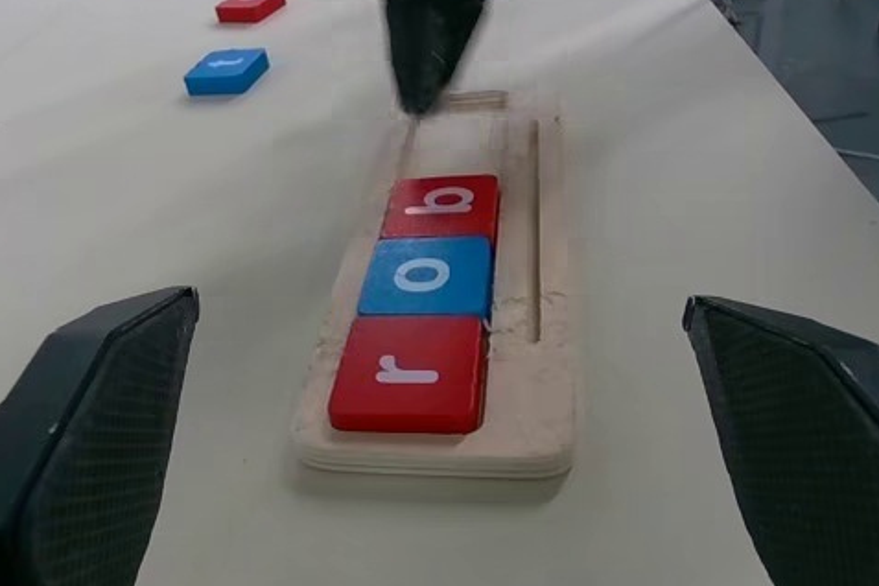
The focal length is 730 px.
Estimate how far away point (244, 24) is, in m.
0.40
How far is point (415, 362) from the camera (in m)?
0.16
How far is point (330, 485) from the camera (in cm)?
15.2
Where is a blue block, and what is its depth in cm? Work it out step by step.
Pixel: (417, 277)
Edge pixels: (368, 274), (491, 276)
Size in pixels = sqrt((491 - 368)**2 + (276 - 274)**2) = 123 px
True size ~ 3.1 cm
Distance = focal length * true size / size in pixels = 730 * 3.1 / 123 = 18.4 cm
